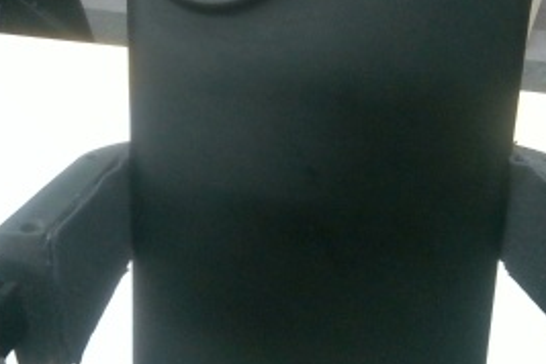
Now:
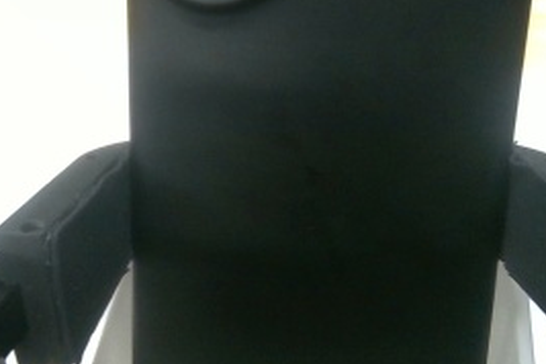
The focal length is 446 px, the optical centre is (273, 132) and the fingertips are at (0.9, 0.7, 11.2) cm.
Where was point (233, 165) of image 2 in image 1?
[389, 149]
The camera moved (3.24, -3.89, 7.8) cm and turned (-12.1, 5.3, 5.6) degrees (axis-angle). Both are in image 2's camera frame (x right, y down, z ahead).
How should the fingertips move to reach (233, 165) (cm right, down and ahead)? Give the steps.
In image 1: (389, 149)
Lens distortion: small
Corrected for the turn = (389, 149) rotated by (12.1, -5.3, -5.6) degrees = (344, 45)
Parallax in y = 45 - 165 = -120 px
Pixels from centre = 45 - 132 = -87 px
Depth = (focal length * move down - pixels from centre * move ahead) / parallax = (446 * (-3.89) - (-87) * 7.8) / (-120) = (-1734.94 - (-678.6)) / (-120) = -1056.34 / (-120) = 8.8 cm
Right of the camera = (x - centre x) * depth / focal length = (233 - 273) * 8.8 / 446 = -0.8 cm
Down from the camera = (y - centre y) * depth / focal length = (165 - 132) * 8.8 / 446 = 0.7 cm
From the fingertips = (right, down, depth) - fingertips = (-0.8, 0.7, 8.8) - (0.9, 0.7, 11.2) = (-1.7, 0.0, -2.4) cm
Between the fingers? yes
